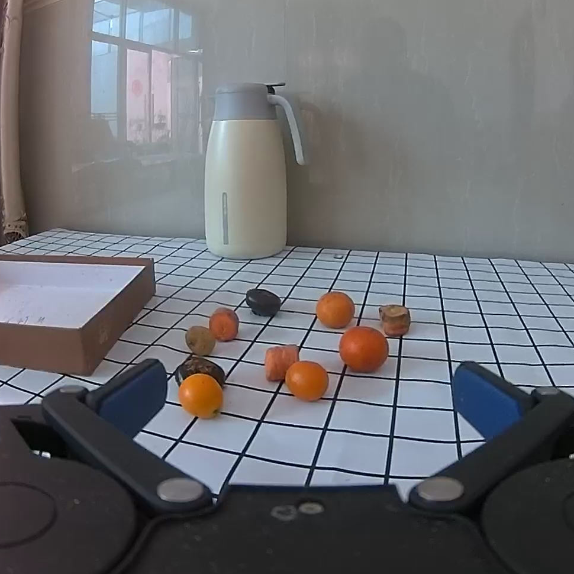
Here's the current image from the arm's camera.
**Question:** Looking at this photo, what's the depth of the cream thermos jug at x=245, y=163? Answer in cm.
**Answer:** 64.2 centimeters

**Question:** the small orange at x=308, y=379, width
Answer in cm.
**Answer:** 3.2 centimeters

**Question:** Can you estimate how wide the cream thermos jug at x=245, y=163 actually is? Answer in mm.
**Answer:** 125 millimeters

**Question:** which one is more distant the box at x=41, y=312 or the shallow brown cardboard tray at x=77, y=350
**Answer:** the box

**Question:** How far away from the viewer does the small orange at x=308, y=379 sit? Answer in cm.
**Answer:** 32.4 centimeters

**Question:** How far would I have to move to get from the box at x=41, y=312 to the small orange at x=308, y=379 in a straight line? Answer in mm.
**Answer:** 346 millimeters

